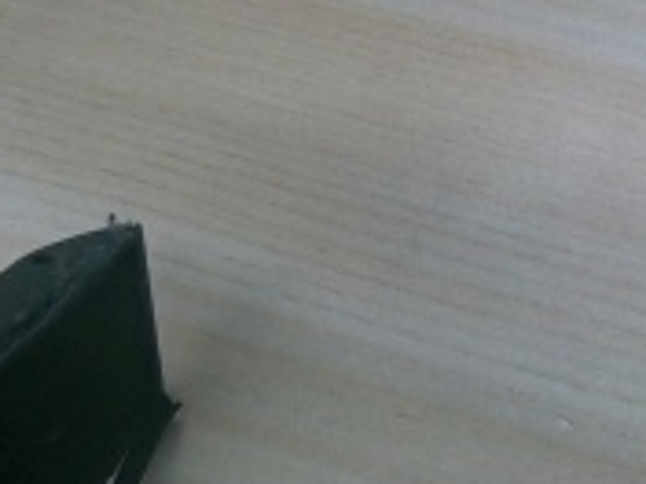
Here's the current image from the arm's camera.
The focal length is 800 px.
Is the spot at pixel column 563, row 405 more remote from the camera than the spot at pixel column 383, row 12? Answer: nope
The spot at pixel column 460, row 240 vs the spot at pixel column 78, row 346: is the first one nearer the camera? Answer: nope
Please determine how far apart the spot at pixel column 236, row 434 and the spot at pixel column 130, row 236 are. Answer in a sentence. Answer: That's roughly 1.2 inches.
